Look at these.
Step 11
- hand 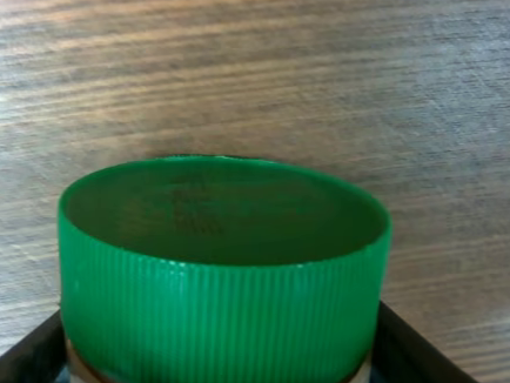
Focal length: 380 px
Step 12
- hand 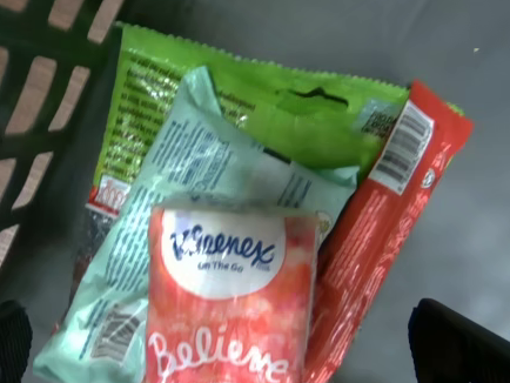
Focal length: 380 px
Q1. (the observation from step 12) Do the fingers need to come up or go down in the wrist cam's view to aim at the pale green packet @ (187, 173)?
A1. The answer is up.

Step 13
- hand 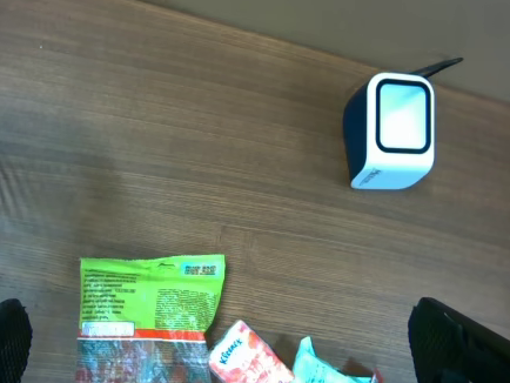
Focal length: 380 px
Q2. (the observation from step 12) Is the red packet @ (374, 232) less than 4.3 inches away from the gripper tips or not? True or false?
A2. true

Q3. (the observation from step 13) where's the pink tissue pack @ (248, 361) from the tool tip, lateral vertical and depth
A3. 1.0 inches right, 9.2 inches down and 7.0 inches forward.

